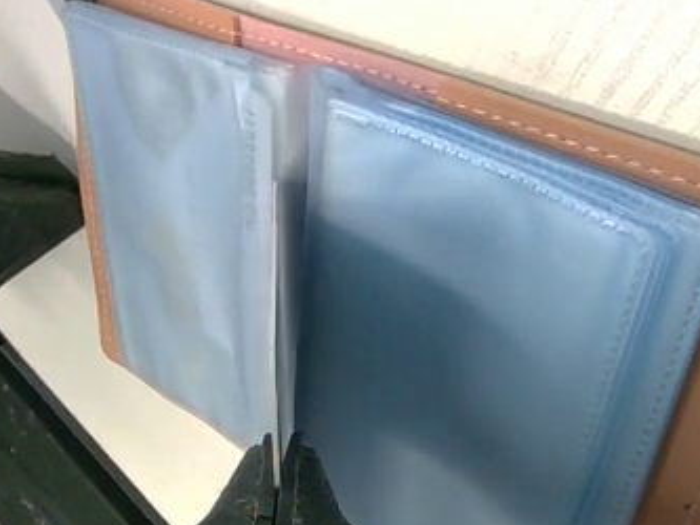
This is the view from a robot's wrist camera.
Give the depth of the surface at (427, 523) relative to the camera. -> Roughly 15.3 centimetres
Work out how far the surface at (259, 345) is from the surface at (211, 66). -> Roughly 5.6 centimetres
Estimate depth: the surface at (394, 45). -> Roughly 13.1 centimetres
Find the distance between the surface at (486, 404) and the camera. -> Roughly 13.2 centimetres
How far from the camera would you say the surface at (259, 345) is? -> Roughly 16.9 centimetres
